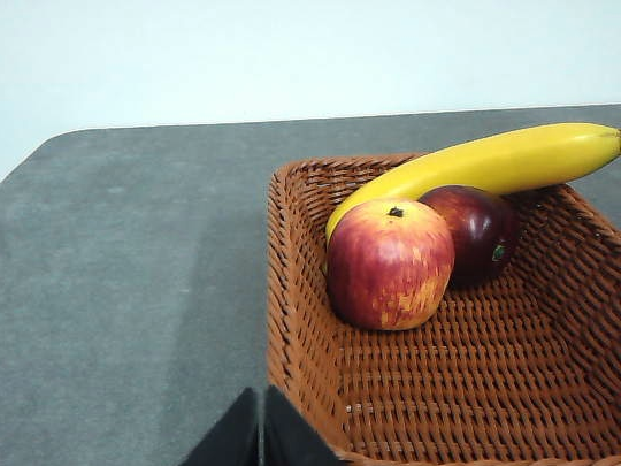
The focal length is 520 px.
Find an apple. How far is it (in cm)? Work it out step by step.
Position in the image: (389, 247)
Edge pixels: (390, 199), (390, 329)
Size in the image = 329 - 199 = 130 px
True size ≈ 7.3 cm
Distance = focal length * true size / size in the image = 520 * 7.3 / 130 = 29.2 cm
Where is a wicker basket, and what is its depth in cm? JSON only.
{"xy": [478, 413], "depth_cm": 25.7}
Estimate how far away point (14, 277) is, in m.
0.40
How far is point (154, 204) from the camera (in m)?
0.50
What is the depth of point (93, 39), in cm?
64.2
